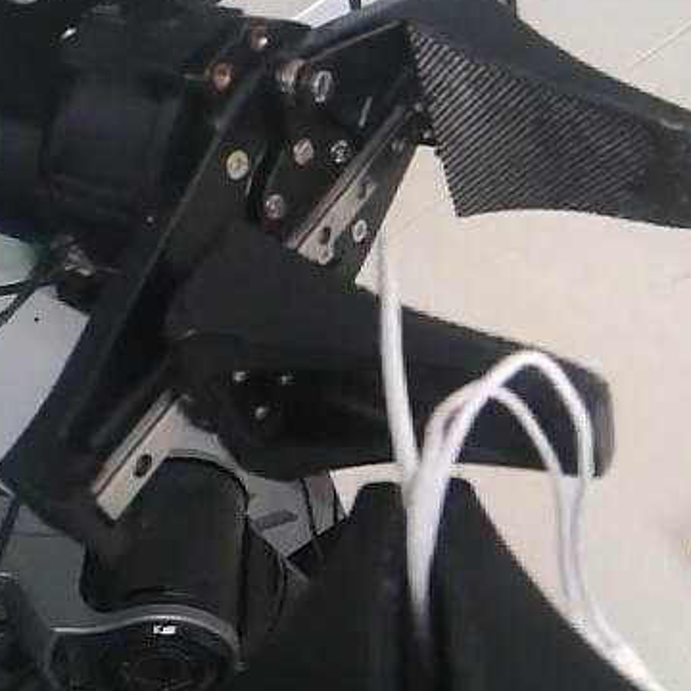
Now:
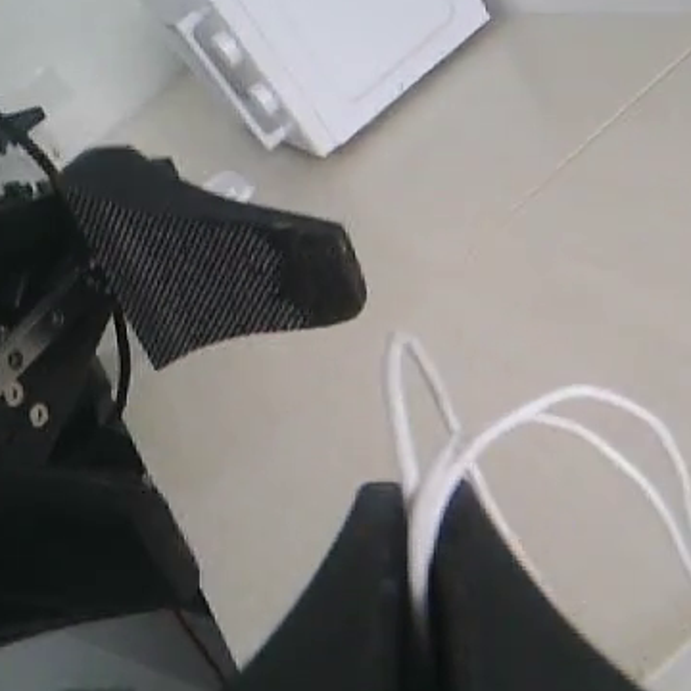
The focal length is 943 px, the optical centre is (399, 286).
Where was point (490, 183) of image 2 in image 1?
[634, 19]
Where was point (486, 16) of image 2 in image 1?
out of view
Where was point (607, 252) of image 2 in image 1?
out of view
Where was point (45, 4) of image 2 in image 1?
out of view
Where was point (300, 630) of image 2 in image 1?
on the gripper
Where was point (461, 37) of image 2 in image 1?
out of view
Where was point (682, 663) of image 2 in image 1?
out of view
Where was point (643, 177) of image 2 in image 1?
out of view
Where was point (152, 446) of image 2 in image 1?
hidden
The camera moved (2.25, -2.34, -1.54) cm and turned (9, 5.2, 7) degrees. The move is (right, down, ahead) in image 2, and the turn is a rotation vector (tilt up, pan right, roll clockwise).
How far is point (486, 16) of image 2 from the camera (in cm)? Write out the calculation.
Same point in image 1: out of view, so can't triangulate
Depth ~ 130.4 cm
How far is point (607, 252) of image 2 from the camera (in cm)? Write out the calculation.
Same point in image 1: out of view, so can't triangulate
Depth ~ 78.5 cm
